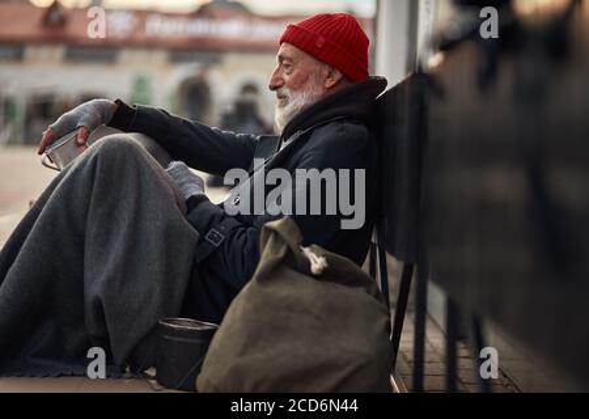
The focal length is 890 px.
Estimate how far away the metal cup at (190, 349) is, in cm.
225.4
